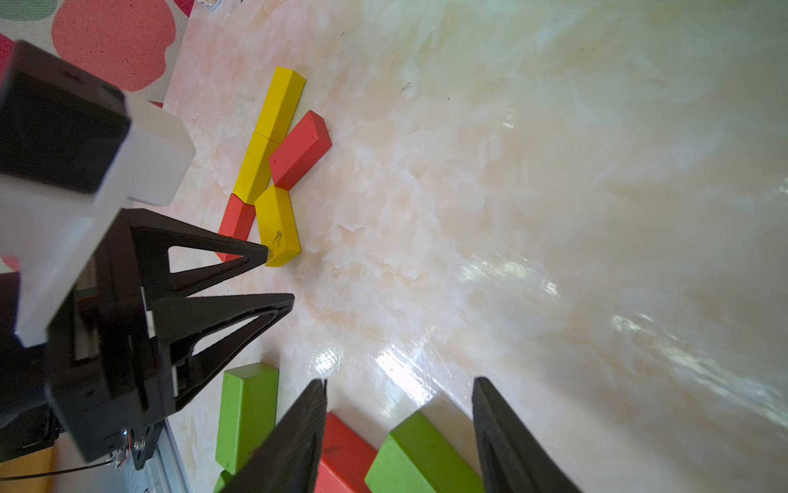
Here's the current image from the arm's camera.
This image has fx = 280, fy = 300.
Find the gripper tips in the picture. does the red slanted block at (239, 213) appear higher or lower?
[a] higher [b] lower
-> a
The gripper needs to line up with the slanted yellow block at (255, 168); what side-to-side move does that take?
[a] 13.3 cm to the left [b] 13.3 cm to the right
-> a
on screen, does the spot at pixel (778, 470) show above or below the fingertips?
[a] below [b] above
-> a
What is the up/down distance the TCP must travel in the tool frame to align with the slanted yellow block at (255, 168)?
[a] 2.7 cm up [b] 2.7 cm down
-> a
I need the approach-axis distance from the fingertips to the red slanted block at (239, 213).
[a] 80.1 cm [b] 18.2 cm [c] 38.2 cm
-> b
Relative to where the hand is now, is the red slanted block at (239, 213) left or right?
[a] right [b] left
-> b
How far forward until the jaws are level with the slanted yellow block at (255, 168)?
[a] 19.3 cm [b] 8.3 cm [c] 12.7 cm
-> a
